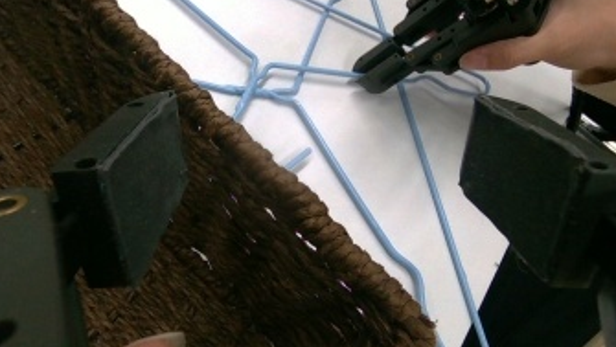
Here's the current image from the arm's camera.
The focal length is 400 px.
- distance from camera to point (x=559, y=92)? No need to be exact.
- 43cm
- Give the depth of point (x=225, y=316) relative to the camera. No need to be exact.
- 20cm
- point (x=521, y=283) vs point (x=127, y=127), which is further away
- point (x=521, y=283)
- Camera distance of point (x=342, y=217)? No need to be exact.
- 26cm
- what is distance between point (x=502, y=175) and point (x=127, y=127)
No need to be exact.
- 9cm
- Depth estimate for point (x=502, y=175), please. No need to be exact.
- 9cm
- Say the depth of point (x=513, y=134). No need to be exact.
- 9cm
